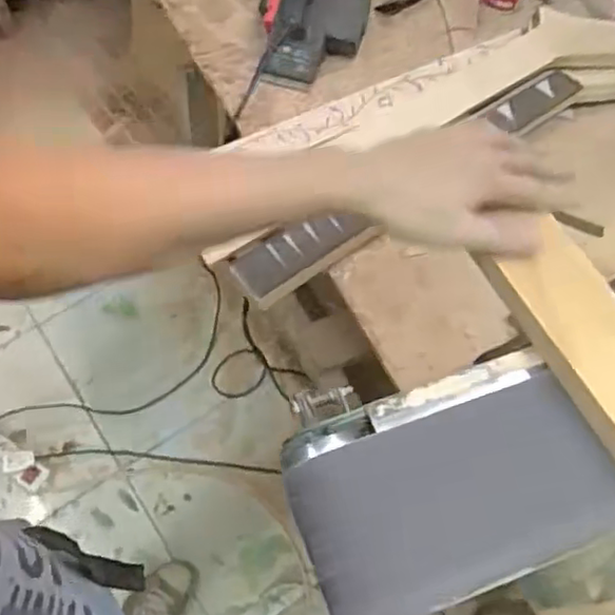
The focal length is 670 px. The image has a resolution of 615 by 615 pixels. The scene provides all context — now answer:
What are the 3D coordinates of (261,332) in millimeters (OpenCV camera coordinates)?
(-104, 50, 1440)

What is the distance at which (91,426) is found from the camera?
1388mm

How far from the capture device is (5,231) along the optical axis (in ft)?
1.177

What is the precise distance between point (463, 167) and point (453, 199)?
3.4 centimetres

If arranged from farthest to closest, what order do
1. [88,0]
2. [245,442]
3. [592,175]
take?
[88,0] → [245,442] → [592,175]

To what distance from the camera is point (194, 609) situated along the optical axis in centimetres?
129.3

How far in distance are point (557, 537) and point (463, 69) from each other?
648mm

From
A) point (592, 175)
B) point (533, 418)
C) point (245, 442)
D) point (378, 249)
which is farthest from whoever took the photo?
point (245, 442)

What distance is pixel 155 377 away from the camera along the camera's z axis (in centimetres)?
146.7

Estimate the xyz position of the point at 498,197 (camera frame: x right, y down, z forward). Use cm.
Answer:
(13.0, -7.8, 47.3)

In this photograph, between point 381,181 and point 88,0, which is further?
point 88,0

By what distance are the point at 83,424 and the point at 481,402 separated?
1113 mm

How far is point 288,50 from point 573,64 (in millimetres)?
375

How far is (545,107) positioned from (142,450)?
1004 millimetres

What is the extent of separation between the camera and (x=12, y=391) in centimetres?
136.1

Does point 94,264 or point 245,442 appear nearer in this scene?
point 94,264

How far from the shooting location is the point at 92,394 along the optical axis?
146.1 cm

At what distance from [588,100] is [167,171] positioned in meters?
0.726

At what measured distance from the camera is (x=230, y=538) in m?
1.345

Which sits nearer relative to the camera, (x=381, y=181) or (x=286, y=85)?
(x=381, y=181)

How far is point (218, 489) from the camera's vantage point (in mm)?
1385

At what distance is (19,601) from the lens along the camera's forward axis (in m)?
0.344

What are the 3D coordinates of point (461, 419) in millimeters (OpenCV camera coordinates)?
(97, 70, 445)
